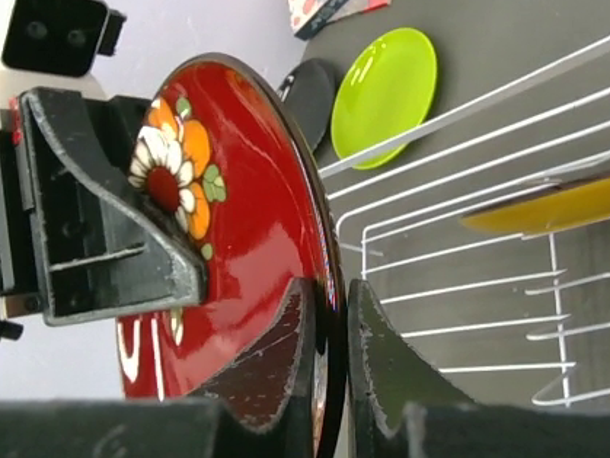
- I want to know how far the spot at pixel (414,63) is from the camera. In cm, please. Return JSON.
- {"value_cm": 55.4}
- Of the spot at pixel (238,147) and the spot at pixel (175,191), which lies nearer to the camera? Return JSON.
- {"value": "spot at pixel (238,147)"}
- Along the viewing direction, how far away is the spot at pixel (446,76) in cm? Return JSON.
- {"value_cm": 52.5}
